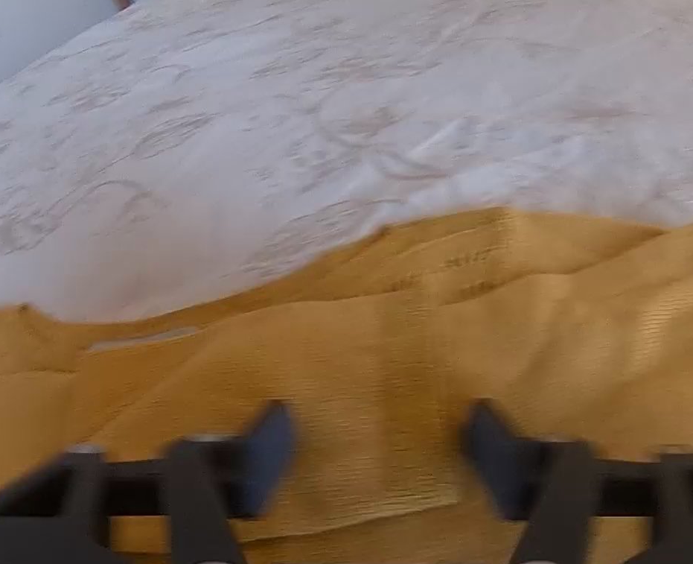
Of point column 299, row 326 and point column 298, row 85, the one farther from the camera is point column 298, row 85.
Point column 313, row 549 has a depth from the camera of 4.8 inches.
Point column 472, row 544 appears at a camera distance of 4.8 inches.
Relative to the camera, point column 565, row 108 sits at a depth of 10.5 inches.
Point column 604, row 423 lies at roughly 5.0 inches from the camera.
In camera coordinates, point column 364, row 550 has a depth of 4.8 inches.
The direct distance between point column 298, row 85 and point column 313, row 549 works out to 12.7 inches.
